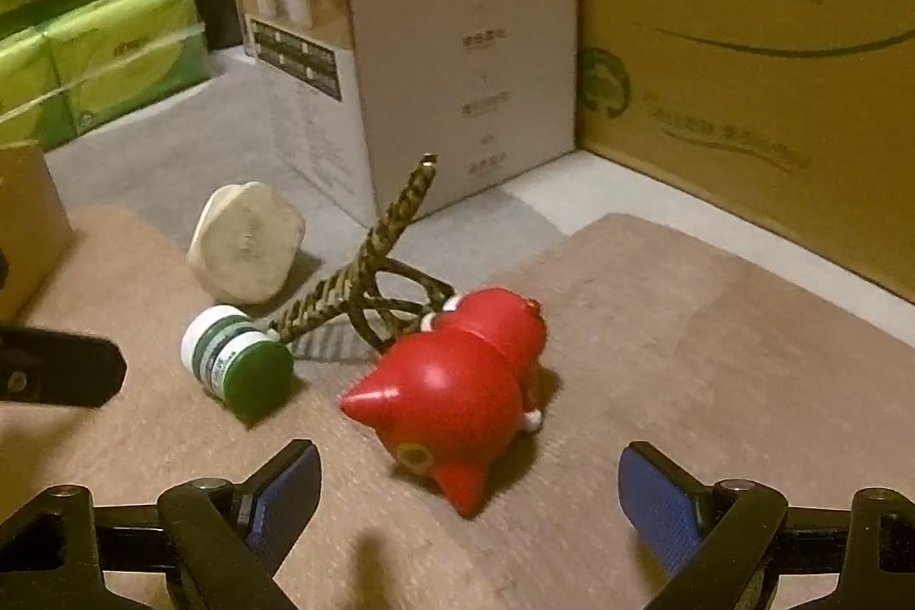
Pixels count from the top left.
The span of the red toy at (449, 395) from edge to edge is 4.3 centimeters.
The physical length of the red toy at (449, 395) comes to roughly 6.7 centimeters.
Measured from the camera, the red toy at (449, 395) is 18.2 centimeters away.
